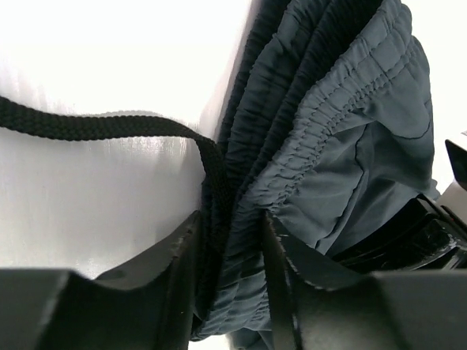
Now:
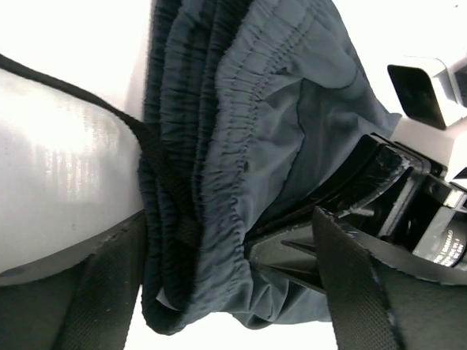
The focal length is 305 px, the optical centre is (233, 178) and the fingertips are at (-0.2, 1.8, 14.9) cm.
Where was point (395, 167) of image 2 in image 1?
[442, 244]
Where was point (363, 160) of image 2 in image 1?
[410, 225]
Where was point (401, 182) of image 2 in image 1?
[446, 258]
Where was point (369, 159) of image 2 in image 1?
[416, 225]
